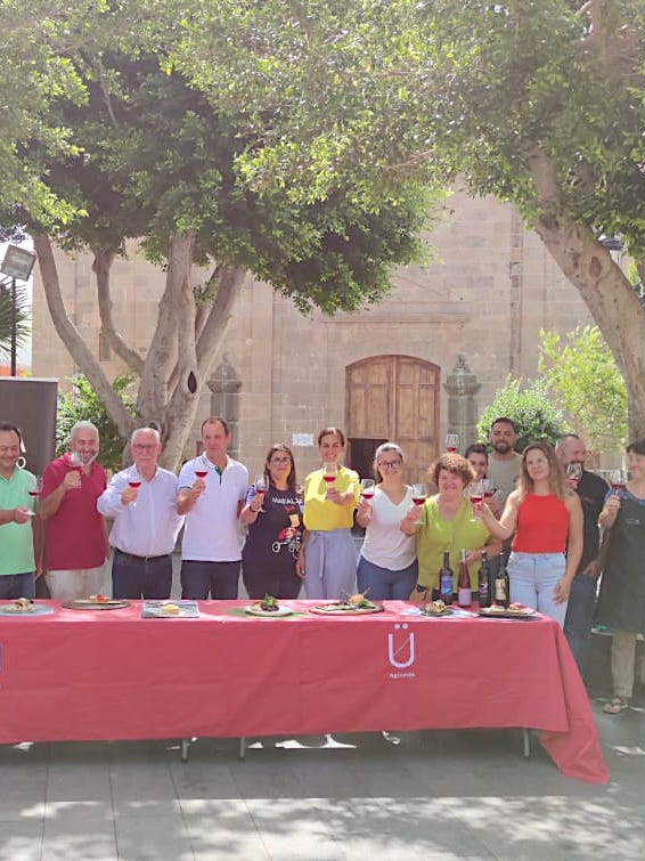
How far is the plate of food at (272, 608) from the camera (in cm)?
580.9
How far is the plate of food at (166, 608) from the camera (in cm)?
567.2
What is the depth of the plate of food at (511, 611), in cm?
580.9
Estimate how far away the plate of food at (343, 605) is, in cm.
585.9
